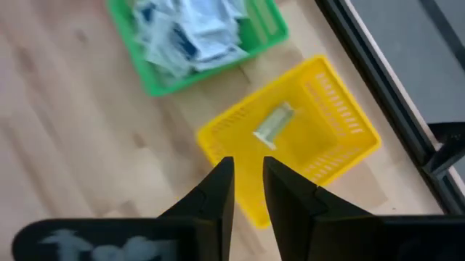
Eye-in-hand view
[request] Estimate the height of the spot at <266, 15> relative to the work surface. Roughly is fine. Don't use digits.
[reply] Four centimetres
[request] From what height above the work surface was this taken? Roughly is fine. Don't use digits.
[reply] Twenty-eight centimetres
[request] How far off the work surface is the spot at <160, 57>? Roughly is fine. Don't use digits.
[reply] Four centimetres
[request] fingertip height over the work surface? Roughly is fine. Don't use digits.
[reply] Seventeen centimetres
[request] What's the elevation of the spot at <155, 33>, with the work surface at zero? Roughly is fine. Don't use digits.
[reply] Five centimetres
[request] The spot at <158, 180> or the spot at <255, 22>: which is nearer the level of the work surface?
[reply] The spot at <158, 180>
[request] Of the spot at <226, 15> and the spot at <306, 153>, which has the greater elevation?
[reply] The spot at <226, 15>
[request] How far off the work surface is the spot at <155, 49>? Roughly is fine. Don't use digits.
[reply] Four centimetres
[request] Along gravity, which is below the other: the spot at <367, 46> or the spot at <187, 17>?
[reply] The spot at <367, 46>
